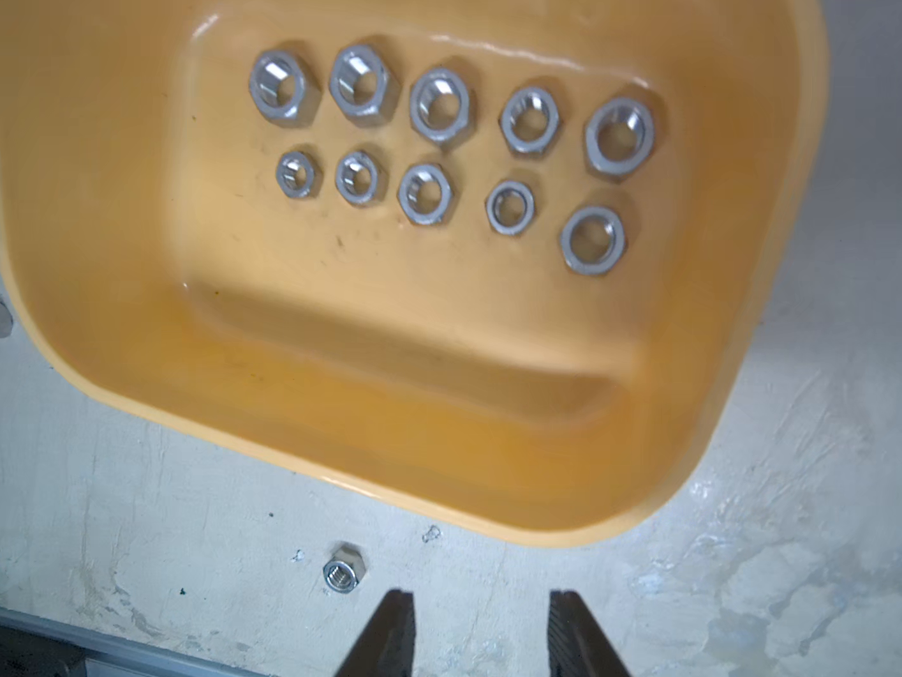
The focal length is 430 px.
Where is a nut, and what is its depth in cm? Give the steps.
Position in the image: (345, 570)
Endpoints: (331, 589), (357, 551)
Size in the image = √((357 − 331)² + (589 − 551)²) = 46 px
Actual size ≈ 2.4 cm
Distance = focal length × actual size ÷ size in the image = 430 × 2.4 ÷ 46 = 22.4 cm
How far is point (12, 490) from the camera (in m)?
0.27
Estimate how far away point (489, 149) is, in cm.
17.7
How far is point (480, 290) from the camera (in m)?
0.19
